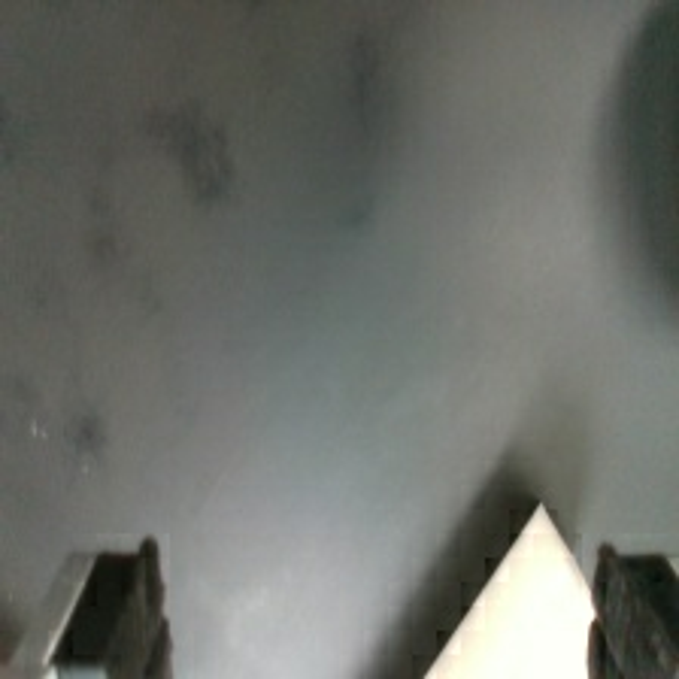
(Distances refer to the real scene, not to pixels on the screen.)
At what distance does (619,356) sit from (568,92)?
0.174 ft

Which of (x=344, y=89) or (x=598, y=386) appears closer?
(x=344, y=89)

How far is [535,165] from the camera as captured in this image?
140 millimetres

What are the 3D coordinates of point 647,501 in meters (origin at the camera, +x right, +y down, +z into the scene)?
(0.106, 0.033, 0.168)

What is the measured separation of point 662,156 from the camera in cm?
14.2

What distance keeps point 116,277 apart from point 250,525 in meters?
0.059

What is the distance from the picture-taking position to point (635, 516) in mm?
169

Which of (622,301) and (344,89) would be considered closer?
(344,89)

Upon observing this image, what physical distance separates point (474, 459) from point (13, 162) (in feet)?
0.469

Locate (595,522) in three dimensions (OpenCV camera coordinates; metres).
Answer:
(0.088, 0.037, 0.168)

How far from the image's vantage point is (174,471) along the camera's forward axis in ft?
0.492

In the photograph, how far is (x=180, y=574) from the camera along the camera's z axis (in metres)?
0.158

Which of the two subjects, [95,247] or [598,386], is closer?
[95,247]

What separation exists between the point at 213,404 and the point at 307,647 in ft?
0.197

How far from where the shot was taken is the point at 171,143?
0.130 meters

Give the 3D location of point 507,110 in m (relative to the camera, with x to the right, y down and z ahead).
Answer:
(0.046, -0.035, 0.136)

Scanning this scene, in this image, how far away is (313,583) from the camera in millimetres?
162

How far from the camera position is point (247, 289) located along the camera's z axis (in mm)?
140

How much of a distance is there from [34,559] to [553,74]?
17.7 cm

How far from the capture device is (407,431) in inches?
6.07
